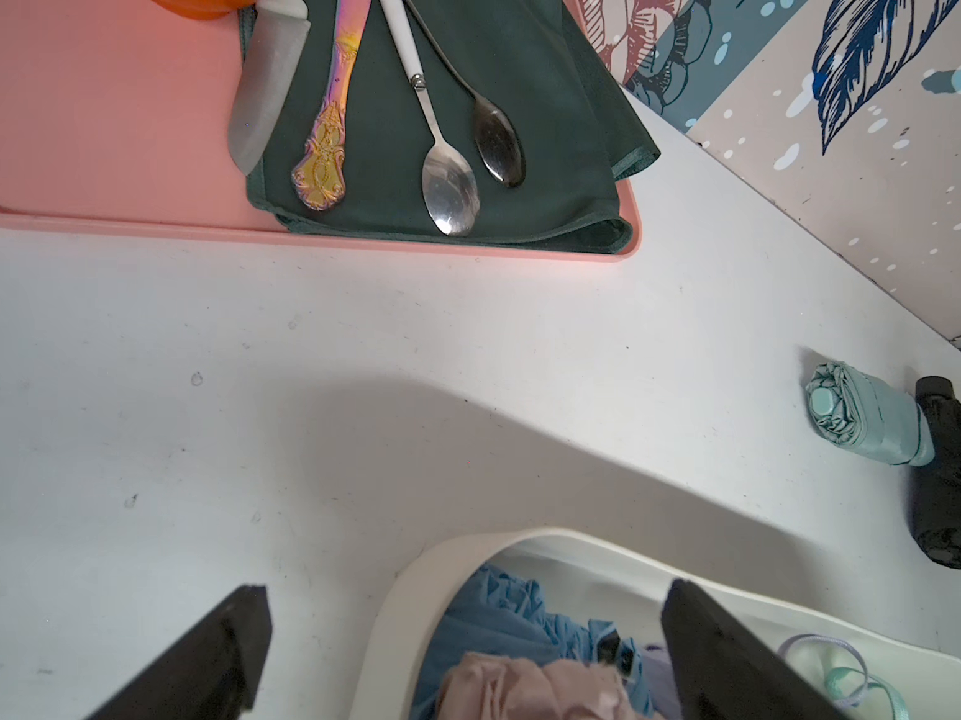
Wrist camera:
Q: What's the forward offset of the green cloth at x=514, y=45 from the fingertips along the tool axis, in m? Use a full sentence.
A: In the pointing direction, the distance still to close between the jaws and the green cloth at x=514, y=45 is 0.299 m.
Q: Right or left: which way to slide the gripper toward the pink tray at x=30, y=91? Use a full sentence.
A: To grasp the pink tray at x=30, y=91, the jaws have to slide left.
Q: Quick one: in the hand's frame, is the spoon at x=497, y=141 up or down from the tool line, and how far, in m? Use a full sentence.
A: The TCP, moving up or down in the gripper's own frame to center on the spoon at x=497, y=141, needs to go 0.087 m up.
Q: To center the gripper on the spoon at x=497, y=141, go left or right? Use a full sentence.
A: The spoon at x=497, y=141 lies to the gripper's right.
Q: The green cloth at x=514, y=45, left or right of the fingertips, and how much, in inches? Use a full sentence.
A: To line the gripper up with the green cloth at x=514, y=45, it needs to move 1.3 in right.
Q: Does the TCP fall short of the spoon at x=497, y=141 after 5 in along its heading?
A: yes
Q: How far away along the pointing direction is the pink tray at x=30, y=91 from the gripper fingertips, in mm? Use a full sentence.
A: For the fingertips to be even with the pink tray at x=30, y=91, the arm must advance 142 mm.
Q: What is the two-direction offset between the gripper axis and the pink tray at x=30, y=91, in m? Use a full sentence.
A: To line the gripper up with the pink tray at x=30, y=91 in its own frame, it should move 0.183 m left and 0.105 m up.
